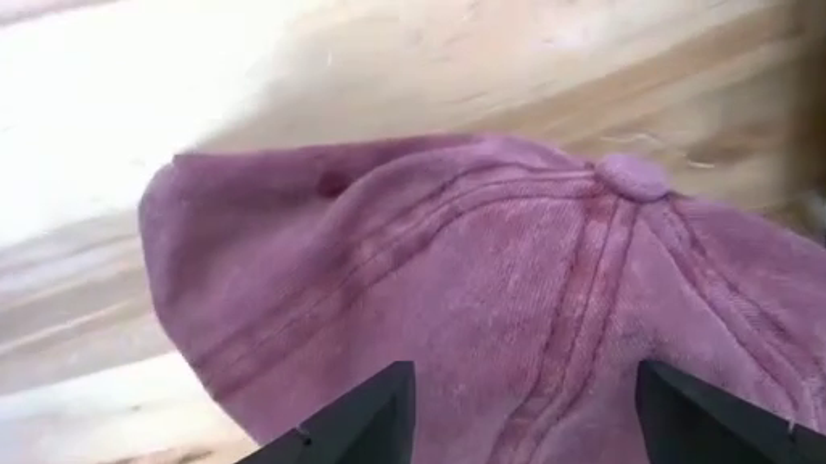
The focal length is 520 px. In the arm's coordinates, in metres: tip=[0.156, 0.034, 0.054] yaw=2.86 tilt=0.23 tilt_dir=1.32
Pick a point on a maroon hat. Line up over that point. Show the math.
Maroon hat: at (499, 260)
Spot straight below the gripper: (532, 337)
Error right in the image ~ -0.007 m
Error up in the image ~ 0.015 m
Image right, in the arm's axes = (cos(yaw), sin(yaw)) = (cos(2.86), sin(2.86)) = (-0.961, 0.278)
Image up, in the arm's axes = (-sin(yaw), cos(yaw)) = (-0.278, -0.961)
Move = error right * image right + error up * image up = -0.007 * (-0.961, 0.278) + 0.015 * (-0.278, -0.961) = (0.003, -0.016) m
New position = tip + move = (0.156, 0.034) + (0.003, -0.016) = (0.159, 0.018) m
Distance to move = sqrt(0.003**2 + (-0.016)**2) = 0.016 m
Lined up before moving (within 0.02 m)? 0.016 < 0.02, so yes
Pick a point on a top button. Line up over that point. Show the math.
Top button: at (635, 178)
Spot straight below the gripper: (532, 337)
Error right in the image ~ 0.025 m
Error up in the image ~ 0.029 m
Image right, in the arm's axes = (cos(yaw), sin(yaw)) = (cos(2.86), sin(2.86)) = (-0.961, 0.278)
Image up, in the arm's axes = (-sin(yaw), cos(yaw)) = (-0.278, -0.961)
Move = error right * image right + error up * image up = 0.025 * (-0.961, 0.278) + 0.029 * (-0.278, -0.961) = (-0.032, -0.021) m
New position = tip + move = (0.156, 0.034) + (-0.032, -0.021) = (0.124, 0.013) m
Distance to move = sqrt((-0.032)**2 + (-0.021)**2) = 0.038 m
Lined up before moving (within 0.02 m)? 0.038 >= 0.02, so no
